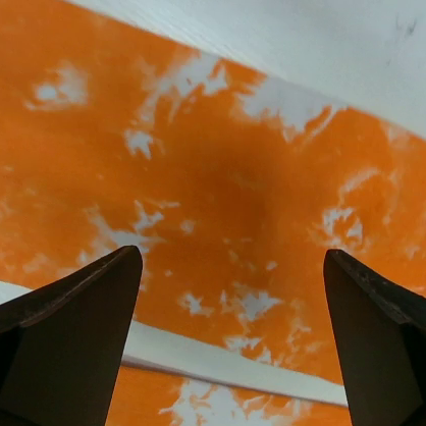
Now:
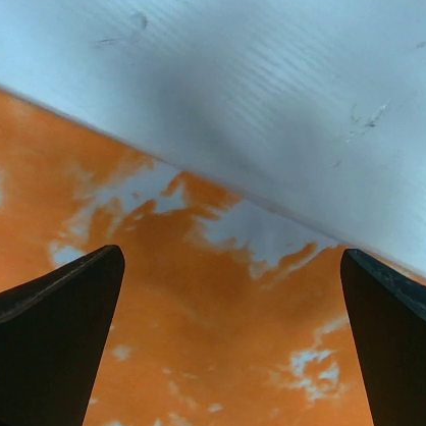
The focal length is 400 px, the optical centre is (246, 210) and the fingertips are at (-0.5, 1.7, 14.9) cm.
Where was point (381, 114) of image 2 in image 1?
[417, 21]
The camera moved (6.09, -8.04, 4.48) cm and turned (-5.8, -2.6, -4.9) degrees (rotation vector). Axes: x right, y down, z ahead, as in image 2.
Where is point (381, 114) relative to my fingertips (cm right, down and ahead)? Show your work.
Match in image 1: (417, 21)
Lens distortion: small
Without the rotation = (417, 21) rotated by (5.8, 2.6, 4.9) degrees = (468, -18)
Parallax in y = -18 - 114 = -132 px
Pixels from centre = -18 - 210 = -228 px
Depth = (focal length * move down - pixels from centre * move ahead) / parallax = (400 * (-8.04) - (-228) * 4.48) / (-132) = (-3216 - (-1021.44)) / (-132) = -2194.56 / (-132) = 16.6 cm
Right of the camera = (x - centre x) * depth / focal length = (381 - 246) * 16.6 / 400 = 5.6 cm
Down from the camera = (y - centre y) * depth / focal length = (114 - 210) * 16.6 / 400 = -4.0 cm
From the fingertips = (right, down, depth) - fingertips = (5.6, -4.0, 16.6) - (-0.5, 1.7, 14.9) = (6.1, -5.7, 1.7) cm
Between the fingers? no
